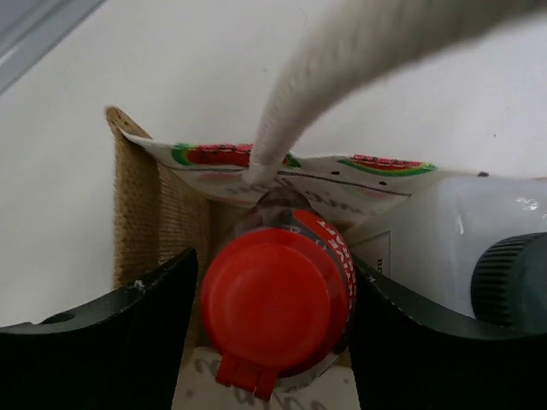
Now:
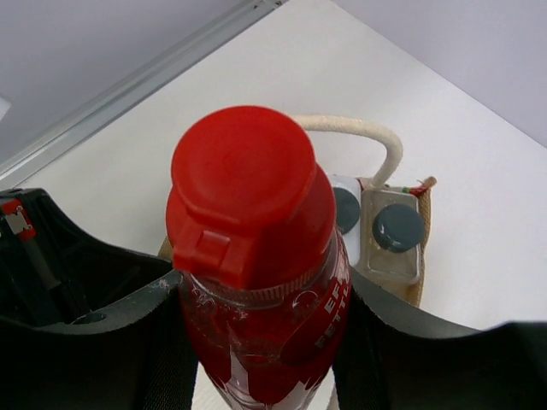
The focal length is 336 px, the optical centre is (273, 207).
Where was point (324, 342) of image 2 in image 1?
on the gripper
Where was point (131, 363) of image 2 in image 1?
on the gripper
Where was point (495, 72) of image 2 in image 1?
out of view
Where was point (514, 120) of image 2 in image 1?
out of view
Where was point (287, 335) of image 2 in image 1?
moved
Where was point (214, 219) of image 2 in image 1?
moved
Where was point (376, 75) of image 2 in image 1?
out of view
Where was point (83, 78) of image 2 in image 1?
out of view
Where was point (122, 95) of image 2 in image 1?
[46, 16]
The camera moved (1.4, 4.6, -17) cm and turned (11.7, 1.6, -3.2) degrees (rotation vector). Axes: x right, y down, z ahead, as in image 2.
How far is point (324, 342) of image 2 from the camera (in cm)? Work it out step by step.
Match in image 1: it moves with the camera, so can't triangulate
Estimated depth ≈ 8.8 cm
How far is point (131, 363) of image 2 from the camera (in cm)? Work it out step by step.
Match in image 1: it moves with the camera, so can't triangulate
Estimated depth ≈ 6.3 cm
